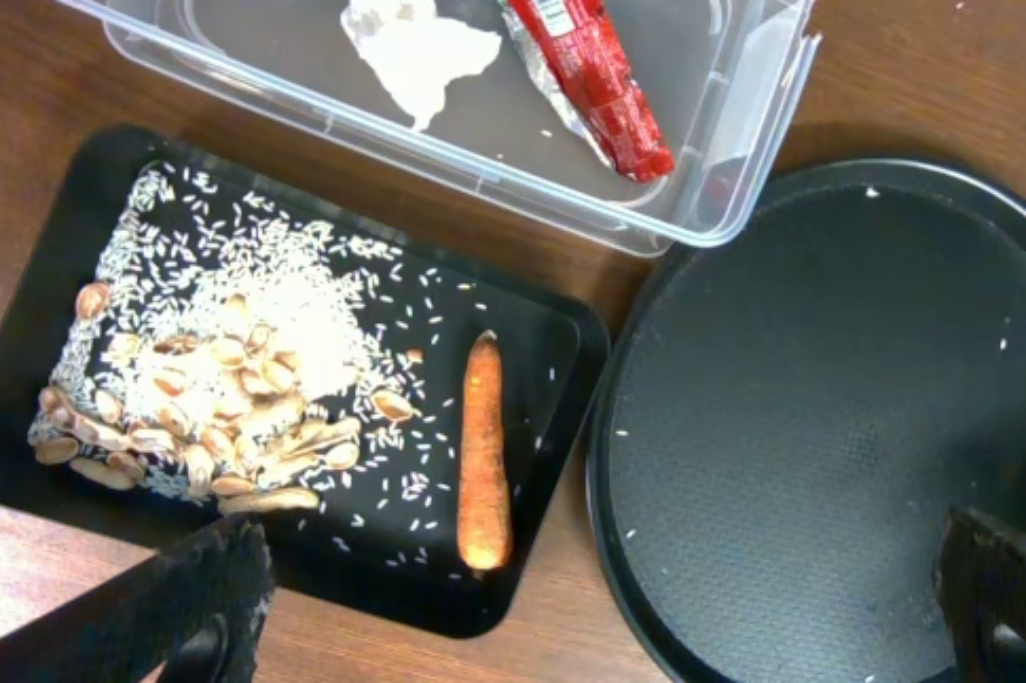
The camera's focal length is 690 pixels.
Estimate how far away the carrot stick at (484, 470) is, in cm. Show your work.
Actual size ≈ 12.7 cm
Edges: (484, 333), (484, 571)
Apparent size = 571 - 333 = 238 px
Depth = focal length · actual size / apparent size = 690 · 12.7 / 238 = 36.8 cm
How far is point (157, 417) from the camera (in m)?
0.354
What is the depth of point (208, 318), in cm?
36.0
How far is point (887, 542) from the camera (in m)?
0.436
